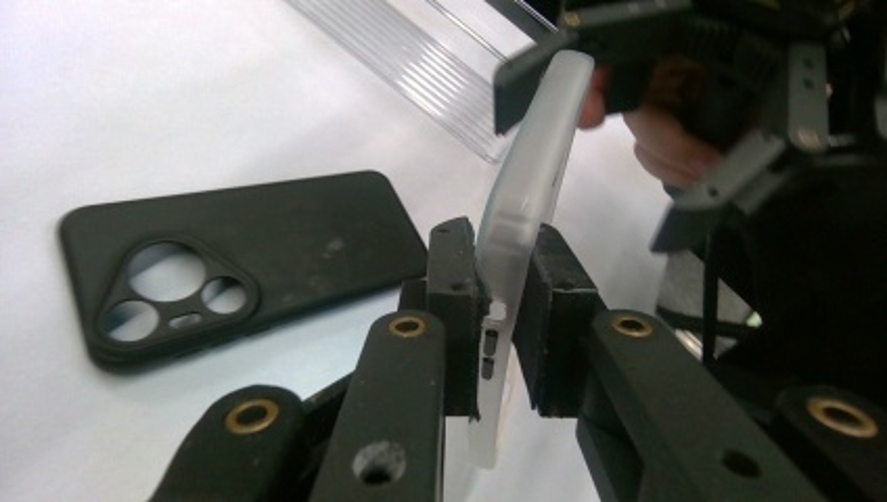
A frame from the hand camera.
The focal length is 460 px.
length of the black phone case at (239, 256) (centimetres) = 16
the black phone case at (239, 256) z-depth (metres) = 0.21
